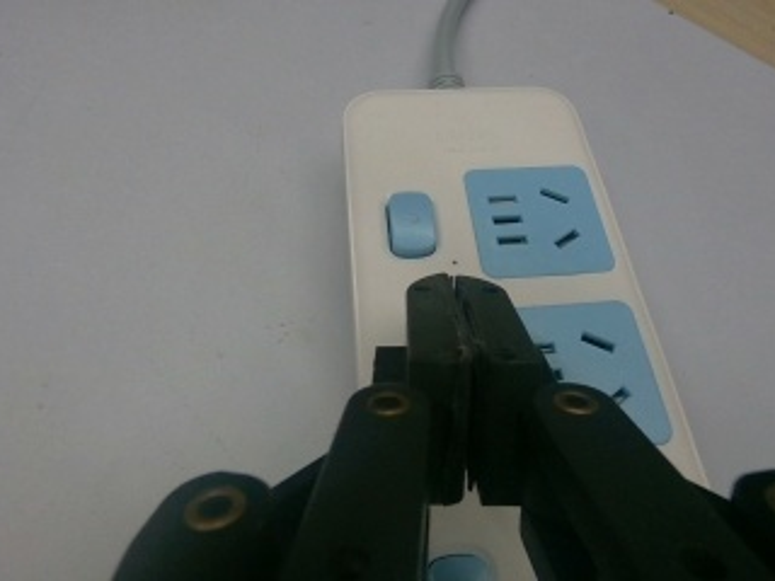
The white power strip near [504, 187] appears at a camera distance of 5.5 inches.
